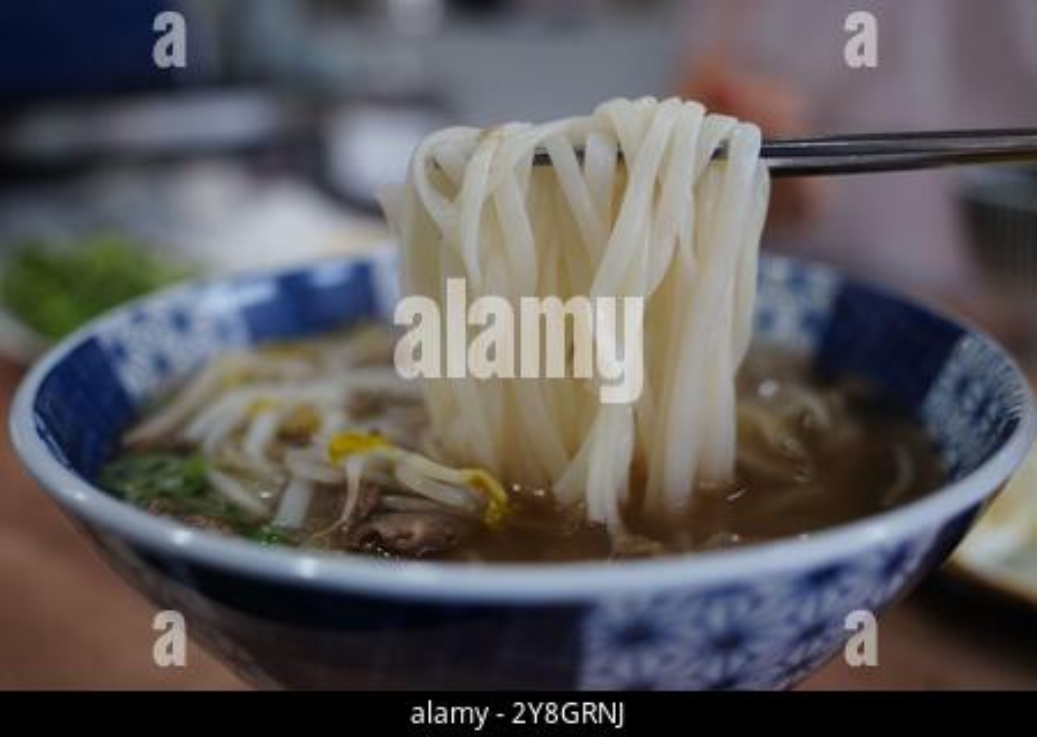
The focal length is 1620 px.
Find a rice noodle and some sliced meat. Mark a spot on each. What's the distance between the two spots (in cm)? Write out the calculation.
Rice noodle: pixel (598, 252), depth ≈ 35.1 cm
Sliced meat: pixel (411, 533), depth ≈ 33.6 cm
Difference in the image plane ≈ 7.1 cm
Depth difference = 35.1 - 33.6 = 1.5 cm
Distance = sqrt(difference in the image plane^2 + depth difference^2) = sqrt(7.1^2 + 1.5^2) = 7.3 cm
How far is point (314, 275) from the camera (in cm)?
45.8
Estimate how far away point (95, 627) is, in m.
0.376
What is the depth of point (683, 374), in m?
0.354
